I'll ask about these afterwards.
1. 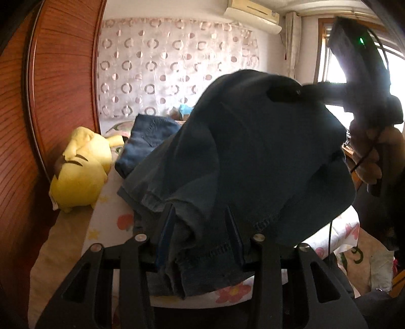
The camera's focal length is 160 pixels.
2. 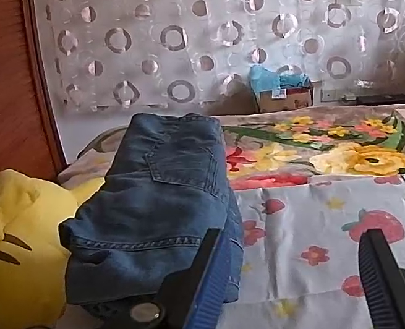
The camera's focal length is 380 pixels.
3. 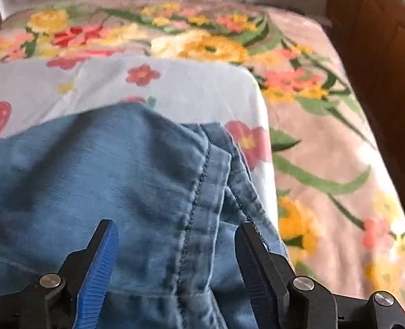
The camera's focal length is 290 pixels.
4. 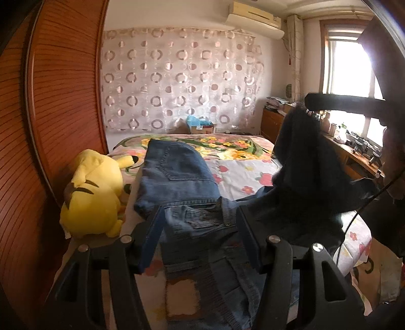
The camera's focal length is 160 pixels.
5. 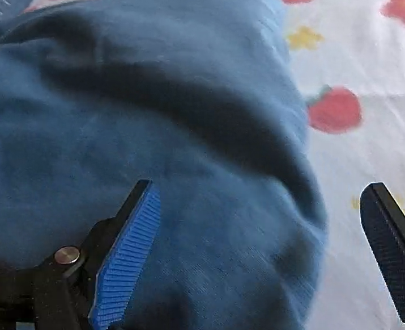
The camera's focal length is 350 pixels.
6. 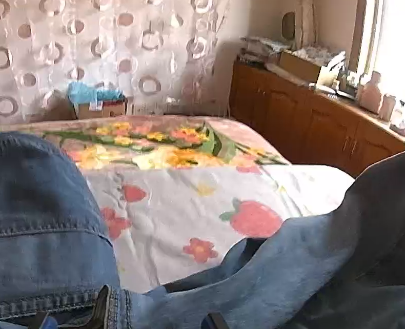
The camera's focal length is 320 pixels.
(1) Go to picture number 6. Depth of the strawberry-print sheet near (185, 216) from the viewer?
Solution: Around 0.34 m.
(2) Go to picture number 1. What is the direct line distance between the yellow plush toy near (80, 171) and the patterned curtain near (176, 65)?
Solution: approx 1.84 m
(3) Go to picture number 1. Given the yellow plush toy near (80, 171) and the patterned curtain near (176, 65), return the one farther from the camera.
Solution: The patterned curtain is the more distant one.
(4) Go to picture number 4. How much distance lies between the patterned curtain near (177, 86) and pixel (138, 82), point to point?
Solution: 0.50 m or so.
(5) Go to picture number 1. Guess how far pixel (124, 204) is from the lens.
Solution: About 0.26 m from the camera.
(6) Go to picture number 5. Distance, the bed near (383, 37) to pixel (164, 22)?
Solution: Just about 0.15 m.
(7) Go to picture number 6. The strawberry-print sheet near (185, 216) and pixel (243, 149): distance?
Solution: Looks like 1.00 m.
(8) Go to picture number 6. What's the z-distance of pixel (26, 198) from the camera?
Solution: The depth is 0.25 m.
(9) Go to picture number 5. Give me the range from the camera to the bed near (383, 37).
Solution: About 0.21 m.
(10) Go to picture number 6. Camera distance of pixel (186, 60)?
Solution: The depth is 2.08 m.
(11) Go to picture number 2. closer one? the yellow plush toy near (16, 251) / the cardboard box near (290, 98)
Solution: Going with the yellow plush toy.
